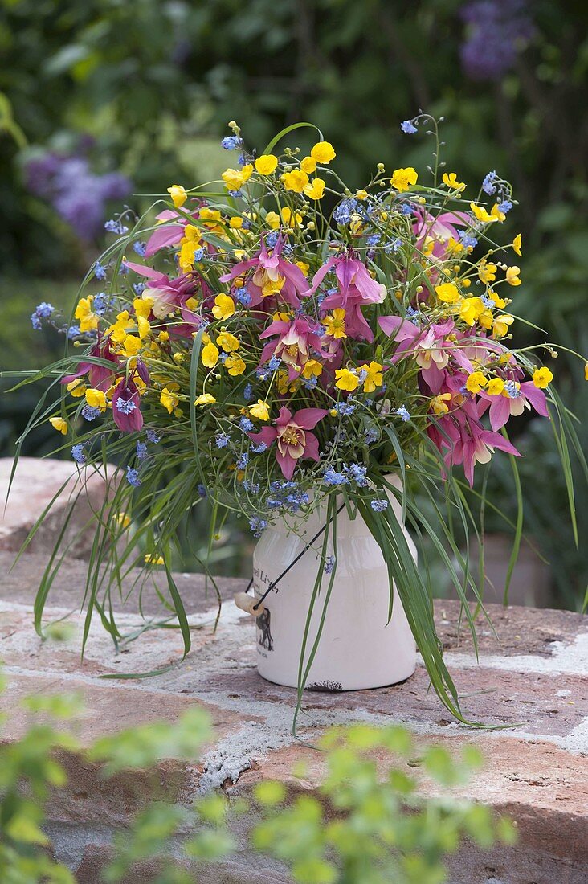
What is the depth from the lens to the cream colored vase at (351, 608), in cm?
232.1
